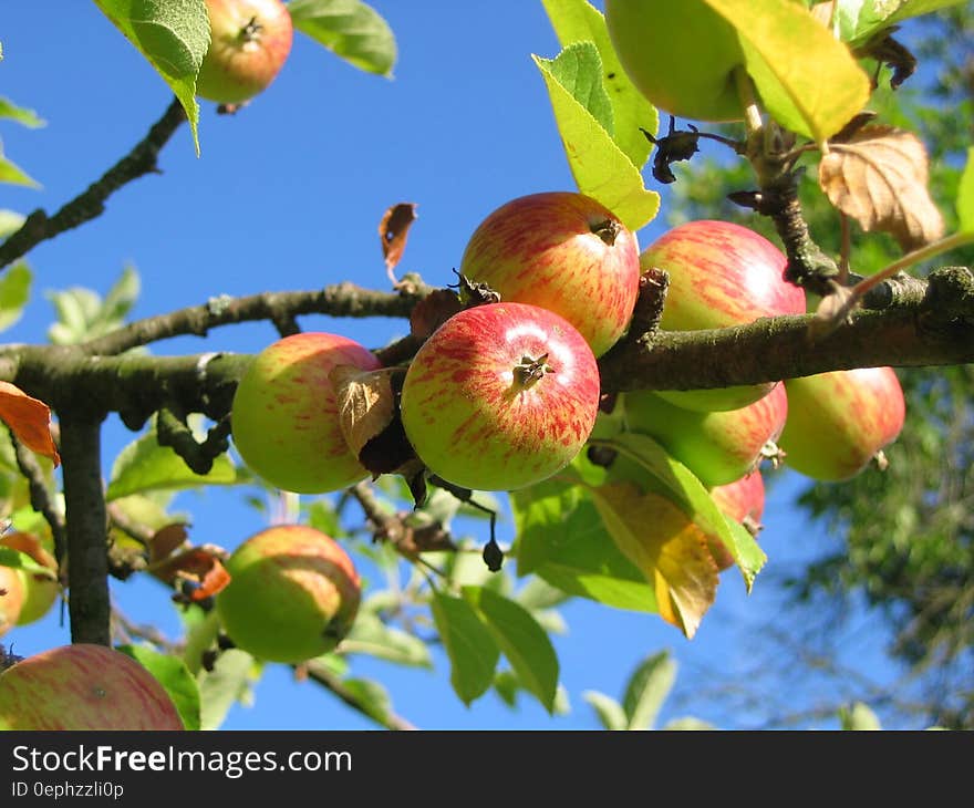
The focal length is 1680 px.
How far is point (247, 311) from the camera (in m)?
0.782
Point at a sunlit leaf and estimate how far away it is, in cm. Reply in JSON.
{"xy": [597, 147], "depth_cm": 56.7}
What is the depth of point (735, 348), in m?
0.547
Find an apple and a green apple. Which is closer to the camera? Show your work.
Apple: at (500, 397), depth ≈ 52.8 cm
Green apple: at (298, 413), depth ≈ 60.0 cm
Comparison: 52.8 < 60.0
Closer to the camera: apple
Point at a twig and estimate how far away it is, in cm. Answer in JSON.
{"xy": [41, 496], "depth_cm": 76.6}
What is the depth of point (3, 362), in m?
0.728
